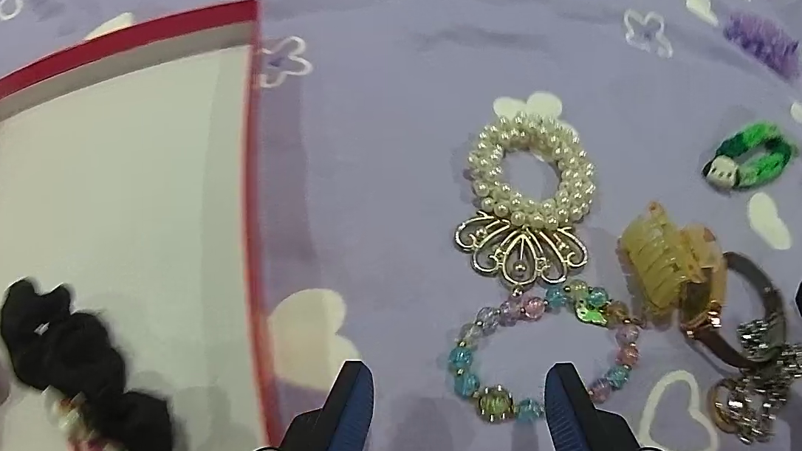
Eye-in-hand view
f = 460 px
(1) Should the gold filigree fan charm go down or up in the frame in order to reach the black scrunchie at (81, 357)?
Solution: down
(2) Keeping the gold filigree fan charm where it is, which way must the fluffy purple scrunchie at (761, 40) be moved to reach it, right or left?
Solution: left
(3) Starting from the black scrunchie at (81, 357), which way in the image do you go to reach the fluffy purple scrunchie at (761, 40): up or down?
Solution: up
(4) Given that the fluffy purple scrunchie at (761, 40) won't move, must the black scrunchie at (81, 357) go left or right to reach it?
Solution: right
(5) depth check: moving the fluffy purple scrunchie at (761, 40) to the gold filigree fan charm, does it go closer to the camera or farther from it?
Solution: closer
(6) With respect to the gold filigree fan charm, where is the black scrunchie at (81, 357) in depth from the camera: farther or closer?
Solution: closer
